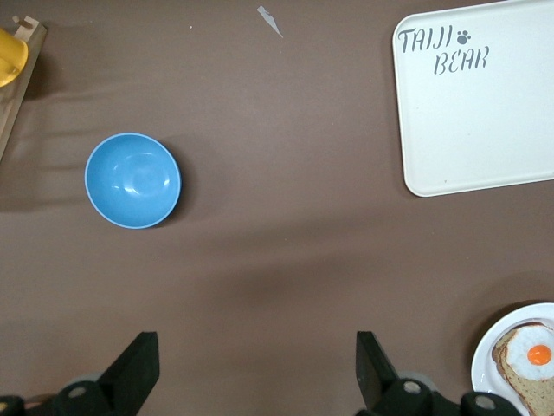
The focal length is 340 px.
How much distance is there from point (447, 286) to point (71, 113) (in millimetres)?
651

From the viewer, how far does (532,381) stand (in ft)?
1.796

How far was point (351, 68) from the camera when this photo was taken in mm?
495

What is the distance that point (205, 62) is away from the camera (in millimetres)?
493

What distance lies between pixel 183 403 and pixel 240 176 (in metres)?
0.403

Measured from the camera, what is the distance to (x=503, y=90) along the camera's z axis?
49.8cm

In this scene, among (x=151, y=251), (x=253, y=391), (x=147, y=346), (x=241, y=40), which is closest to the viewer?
(x=147, y=346)

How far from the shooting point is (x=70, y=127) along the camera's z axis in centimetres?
50.7

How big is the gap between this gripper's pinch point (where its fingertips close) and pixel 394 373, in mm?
70

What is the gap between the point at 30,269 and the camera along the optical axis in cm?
53.9

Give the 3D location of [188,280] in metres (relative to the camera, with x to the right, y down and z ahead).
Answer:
(-0.148, 0.111, 0.542)

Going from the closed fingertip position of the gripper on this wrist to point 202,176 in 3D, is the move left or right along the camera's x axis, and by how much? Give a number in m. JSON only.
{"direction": "left", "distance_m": 0.109}

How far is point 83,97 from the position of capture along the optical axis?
0.500 metres

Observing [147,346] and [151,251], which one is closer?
[147,346]

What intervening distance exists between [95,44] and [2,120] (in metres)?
0.177

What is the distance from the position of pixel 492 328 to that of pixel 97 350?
2.136 ft

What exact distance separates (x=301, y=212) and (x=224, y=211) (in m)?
0.121

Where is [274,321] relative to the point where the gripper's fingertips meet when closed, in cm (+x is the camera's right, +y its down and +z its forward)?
(0.2, 11.9, 38.8)

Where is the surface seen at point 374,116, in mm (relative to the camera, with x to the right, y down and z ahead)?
(143, -144, 505)

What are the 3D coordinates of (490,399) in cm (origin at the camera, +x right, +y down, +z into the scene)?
(6.0, 5.3, 9.4)

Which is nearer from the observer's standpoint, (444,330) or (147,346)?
(147,346)

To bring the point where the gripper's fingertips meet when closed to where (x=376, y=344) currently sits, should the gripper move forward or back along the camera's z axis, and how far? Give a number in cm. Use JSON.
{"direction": "back", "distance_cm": 3.0}

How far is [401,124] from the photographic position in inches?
19.87

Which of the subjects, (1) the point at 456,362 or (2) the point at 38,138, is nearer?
(2) the point at 38,138

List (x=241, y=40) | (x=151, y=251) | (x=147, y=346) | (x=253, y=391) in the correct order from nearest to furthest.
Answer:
(x=147, y=346)
(x=241, y=40)
(x=151, y=251)
(x=253, y=391)

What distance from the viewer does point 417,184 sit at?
519mm

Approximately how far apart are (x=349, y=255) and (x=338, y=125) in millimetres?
204
